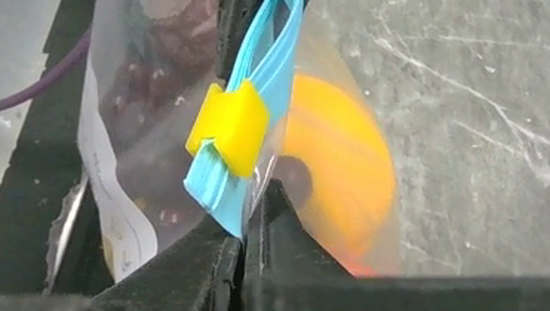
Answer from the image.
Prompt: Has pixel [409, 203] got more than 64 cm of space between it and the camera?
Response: No

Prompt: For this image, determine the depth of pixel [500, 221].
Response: 46.2 cm

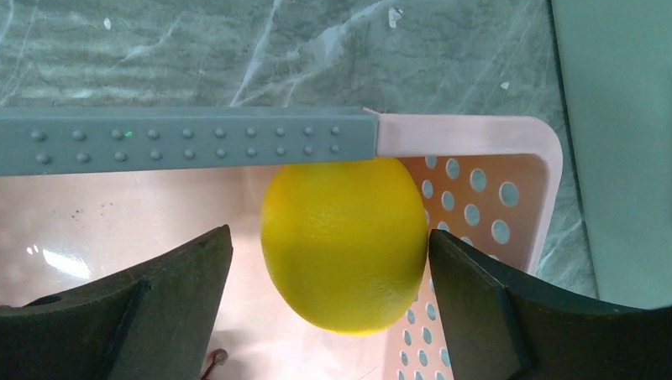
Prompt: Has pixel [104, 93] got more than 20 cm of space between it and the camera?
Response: No

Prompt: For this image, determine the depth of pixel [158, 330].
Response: 9.1 cm

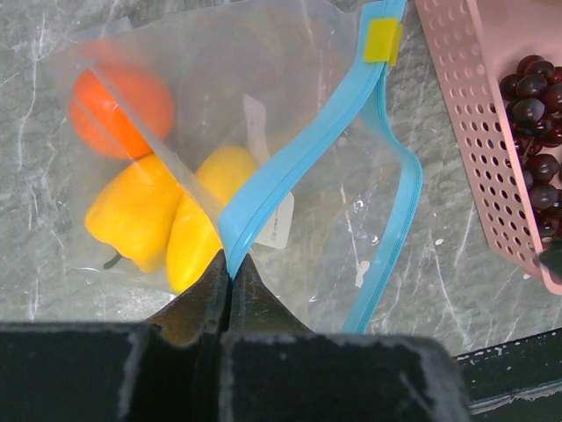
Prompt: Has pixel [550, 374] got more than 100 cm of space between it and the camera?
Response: No

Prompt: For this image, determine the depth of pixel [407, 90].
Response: 35.1 cm

